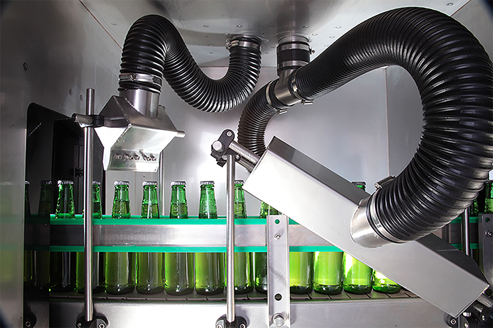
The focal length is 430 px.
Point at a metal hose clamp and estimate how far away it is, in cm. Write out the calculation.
Location: (139, 78)
Edge pixels: (118, 76), (162, 80)
Span in the image = sqrt((162 - 118)^2 + (80 - 76)^2) = 44 px
True span ≈ 7.9 cm
Distance from the camera = focal length * true span / span in the image = 430 * 7.9 / 44 = 77.2 cm
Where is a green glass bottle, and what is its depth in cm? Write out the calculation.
Location: (179, 259)
Edge pixels: (178, 181), (178, 294)
Span in the image = 294 - 181 = 113 px
True span ≈ 25.4 cm
Distance from the camera = focal length * true span / span in the image = 430 * 25.4 / 113 = 96.7 cm
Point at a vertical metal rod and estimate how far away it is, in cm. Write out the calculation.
Location: (89, 208)
Edge pixels: (89, 88), (89, 321)
Span in the image = 321 - 88 = 233 px
True span ≈ 43.7 cm
Distance from the camera = focal length * true span / span in the image = 430 * 43.7 / 233 = 80.6 cm
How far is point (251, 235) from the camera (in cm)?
85.4
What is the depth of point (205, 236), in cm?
85.0
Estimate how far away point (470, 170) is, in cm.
53.3
